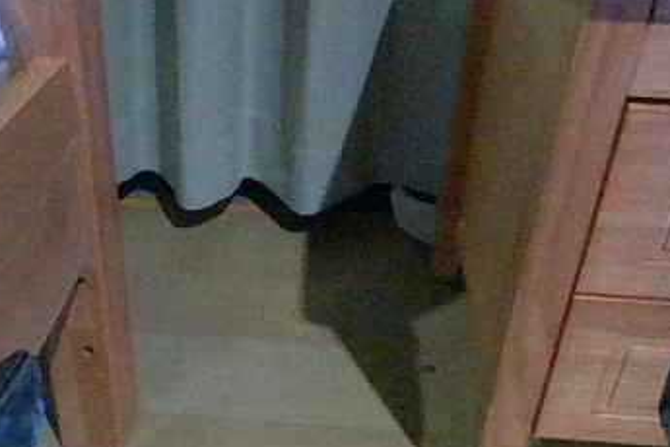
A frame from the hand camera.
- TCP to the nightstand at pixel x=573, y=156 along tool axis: 352 millimetres
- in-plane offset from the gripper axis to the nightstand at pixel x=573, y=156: right: 172 millimetres, then down: 132 millimetres
